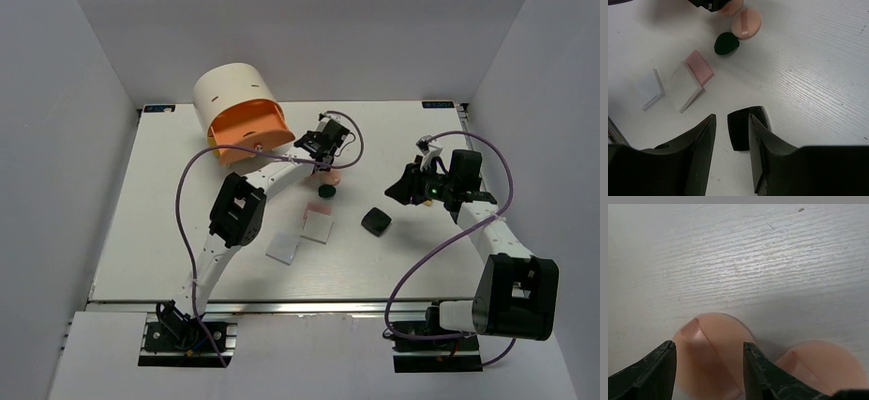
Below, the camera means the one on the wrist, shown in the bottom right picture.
[request] At what distance from the camera does the coppery-pink round disc located at (713,370) appear? Tell me briefly.
[reply] Approximately 17.0 centimetres.
[request] Find the distance between pixel (771,312) and the white table located at (779,231). Tell me briefly.
[reply] ~4.9 centimetres
[request] Quick one: depth of pixel (621,347)? Tell me briefly.
[reply] Close to 18.7 centimetres.
[request] How far does pixel (647,217) sit from the coppery-pink round disc located at (713,370)? Tell me briefly.
[reply] Around 11.0 centimetres, point to point.
